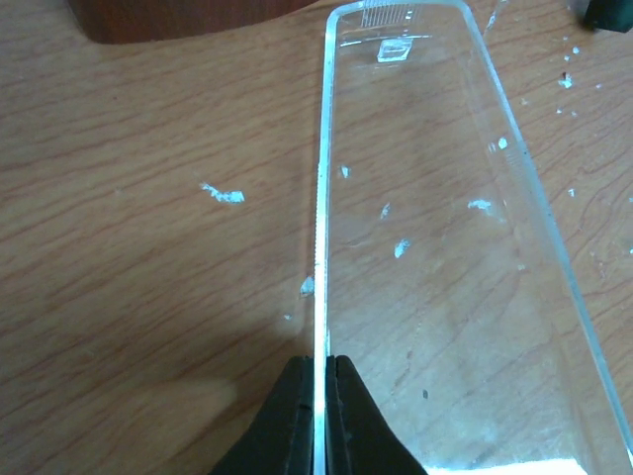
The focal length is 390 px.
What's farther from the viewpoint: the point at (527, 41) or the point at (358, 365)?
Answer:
The point at (527, 41).
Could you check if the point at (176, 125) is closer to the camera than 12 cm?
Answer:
Yep.
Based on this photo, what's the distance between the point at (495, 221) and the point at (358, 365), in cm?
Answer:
6.5 cm.
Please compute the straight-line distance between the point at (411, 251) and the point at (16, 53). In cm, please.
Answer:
10.8 cm.
